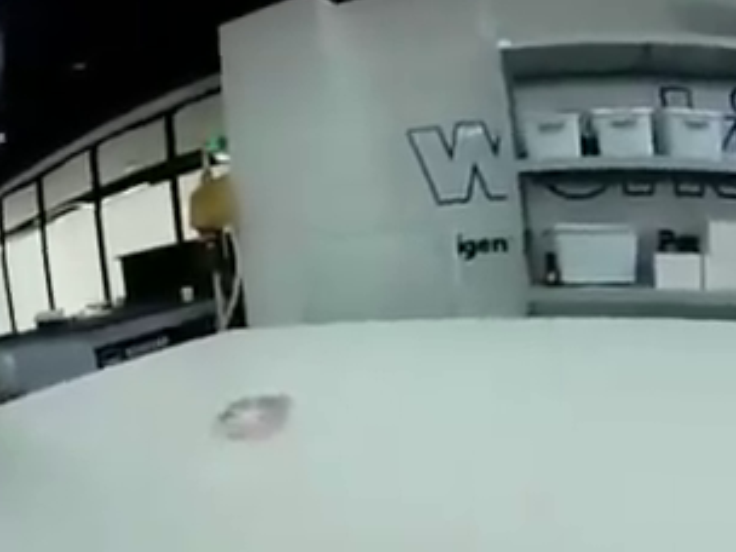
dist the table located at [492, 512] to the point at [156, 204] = 436.9 centimetres.
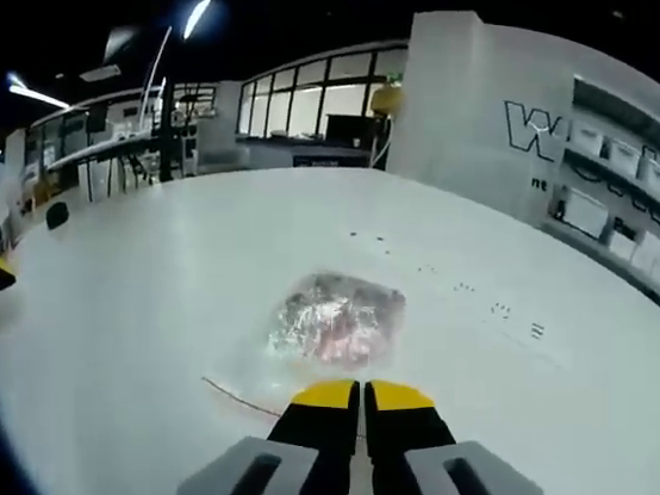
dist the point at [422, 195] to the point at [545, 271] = 39.5 centimetres.
